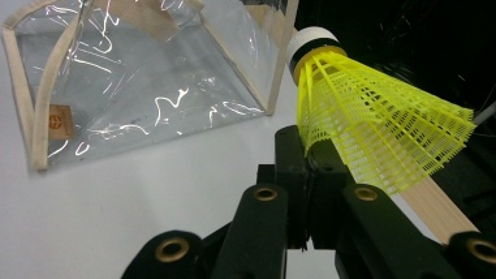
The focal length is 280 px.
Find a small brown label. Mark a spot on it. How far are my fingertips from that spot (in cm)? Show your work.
Where the fingertips would meet: pixel (297, 149), depth ~ 11.2 cm
Small brown label: pixel (61, 121), depth ~ 25.4 cm
Ahead = object depth - fingertip depth = 25.4 - 11.2 = 14.2 cm
Right of the fingertips ~ -20.2 cm
Down from the fingertips ~ -1.6 cm
Distance = sqrt(ahead**2 + right**2 + down**2) = sqrt(14.2**2 + (-20.2)**2 + (-1.6)**2) = 24.7 cm
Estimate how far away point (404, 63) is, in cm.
185.9
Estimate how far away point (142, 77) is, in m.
0.347
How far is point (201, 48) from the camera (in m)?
0.415
